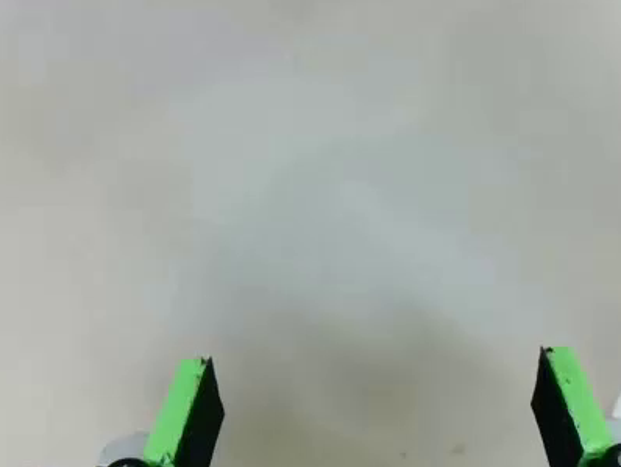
I need the actual distance from the spot at pixel x=52, y=431 to the spot at pixel x=269, y=125, not the on-screen one. Use inches.
Answer: 6.8 inches
How far does the camera sit from the spot at pixel x=269, y=125? Use inches.
Answer: 9.8 inches
So how far away from us is the spot at pixel x=52, y=431 in this picture? Use inches.
Answer: 9.2 inches
